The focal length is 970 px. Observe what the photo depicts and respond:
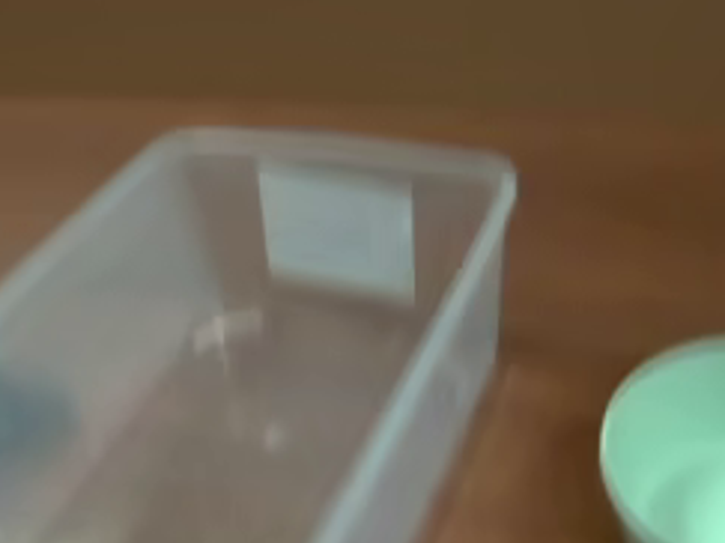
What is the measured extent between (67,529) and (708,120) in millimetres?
452

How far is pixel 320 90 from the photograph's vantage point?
0.708 meters

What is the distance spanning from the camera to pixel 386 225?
0.462 meters

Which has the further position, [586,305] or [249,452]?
[586,305]

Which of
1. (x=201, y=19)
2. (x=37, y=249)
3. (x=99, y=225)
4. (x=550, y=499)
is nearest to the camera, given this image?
(x=550, y=499)

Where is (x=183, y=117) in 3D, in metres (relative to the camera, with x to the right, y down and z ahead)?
(-0.136, -0.115, 0.718)

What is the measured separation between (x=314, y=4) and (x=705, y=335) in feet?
1.150

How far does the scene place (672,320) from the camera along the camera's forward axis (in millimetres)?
481

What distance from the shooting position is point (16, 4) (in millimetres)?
753

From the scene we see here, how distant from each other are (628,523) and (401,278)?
166 millimetres

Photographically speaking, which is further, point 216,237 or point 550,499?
point 216,237

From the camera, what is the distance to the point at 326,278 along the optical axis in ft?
1.624

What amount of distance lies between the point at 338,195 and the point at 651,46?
256mm

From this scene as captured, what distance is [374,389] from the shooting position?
462 millimetres

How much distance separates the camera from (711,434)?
411 millimetres

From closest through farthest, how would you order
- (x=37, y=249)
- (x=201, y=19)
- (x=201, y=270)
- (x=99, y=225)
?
(x=99, y=225) → (x=201, y=270) → (x=37, y=249) → (x=201, y=19)

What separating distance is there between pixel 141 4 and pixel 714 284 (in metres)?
0.453

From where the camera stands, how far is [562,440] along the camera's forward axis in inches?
16.79

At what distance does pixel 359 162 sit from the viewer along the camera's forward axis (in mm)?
454

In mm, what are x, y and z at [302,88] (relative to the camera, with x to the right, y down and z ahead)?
(-46, -134, 711)

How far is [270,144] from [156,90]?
12.51 inches

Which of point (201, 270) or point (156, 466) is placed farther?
point (201, 270)

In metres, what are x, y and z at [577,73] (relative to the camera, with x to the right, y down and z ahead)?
(0.135, -0.127, 0.637)
